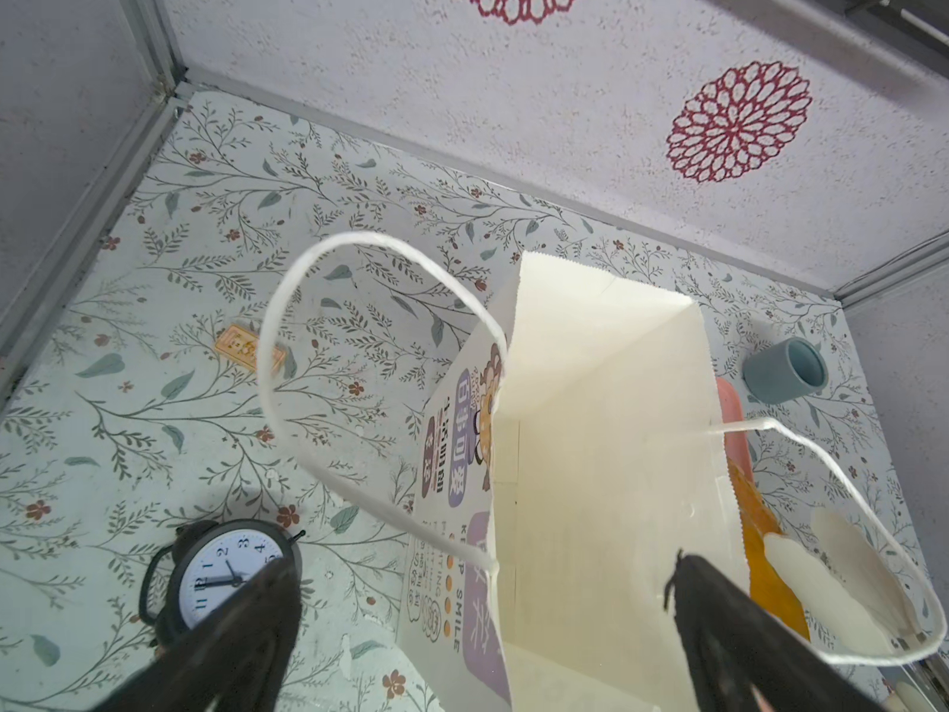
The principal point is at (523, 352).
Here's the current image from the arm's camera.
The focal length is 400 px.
Could you work out the 3D offset from the gripper's fingertips to the small tan card? Three numbers please, in cm, along the camera axes: x right, y down, z forward.
(-24.9, -5.8, 29.5)
Please report the offset of the small black clock from the fingertips as a signed x, y, z triple in cm along the camera axes x right, y down, z forward.
(-21.3, 9.9, 22.0)
